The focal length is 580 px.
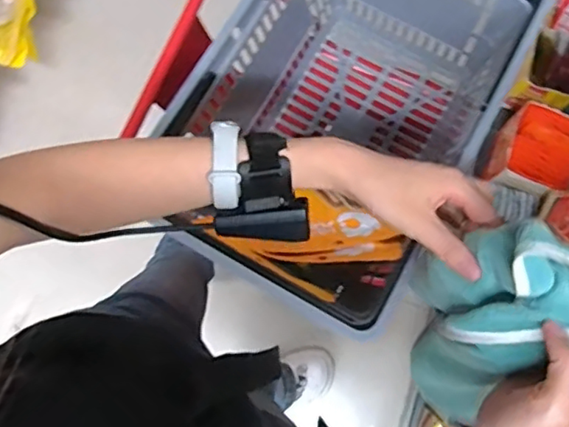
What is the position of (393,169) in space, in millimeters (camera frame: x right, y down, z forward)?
(77, -31, 400)

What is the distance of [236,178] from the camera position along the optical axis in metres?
0.388

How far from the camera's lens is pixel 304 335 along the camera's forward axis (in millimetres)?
1436

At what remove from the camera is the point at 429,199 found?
397mm

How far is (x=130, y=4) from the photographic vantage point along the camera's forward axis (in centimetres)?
165.9

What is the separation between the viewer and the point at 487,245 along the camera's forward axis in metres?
0.380

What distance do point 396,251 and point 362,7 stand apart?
0.381 meters

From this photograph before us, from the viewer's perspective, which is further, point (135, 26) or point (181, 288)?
point (135, 26)

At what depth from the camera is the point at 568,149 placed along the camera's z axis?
0.919 m

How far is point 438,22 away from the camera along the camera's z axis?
0.731 meters

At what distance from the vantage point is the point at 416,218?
39.9 centimetres

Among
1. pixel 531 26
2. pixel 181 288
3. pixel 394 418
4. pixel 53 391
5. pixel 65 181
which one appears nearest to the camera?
pixel 65 181

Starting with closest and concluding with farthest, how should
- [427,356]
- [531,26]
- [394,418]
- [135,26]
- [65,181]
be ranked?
[65,181] → [427,356] → [531,26] → [394,418] → [135,26]

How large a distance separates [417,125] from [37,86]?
48.67 inches

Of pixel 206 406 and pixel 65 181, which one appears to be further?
pixel 206 406

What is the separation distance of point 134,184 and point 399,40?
0.530 meters

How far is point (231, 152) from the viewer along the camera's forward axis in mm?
386

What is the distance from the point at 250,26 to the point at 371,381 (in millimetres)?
1143

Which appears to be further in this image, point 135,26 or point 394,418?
point 135,26

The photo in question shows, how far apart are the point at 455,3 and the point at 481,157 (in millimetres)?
502

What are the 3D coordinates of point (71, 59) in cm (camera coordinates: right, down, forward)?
(-59.6, -43.9, 166.6)

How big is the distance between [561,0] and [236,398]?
1.044m

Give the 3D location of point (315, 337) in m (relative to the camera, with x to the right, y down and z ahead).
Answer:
(0.080, 0.296, 1.444)
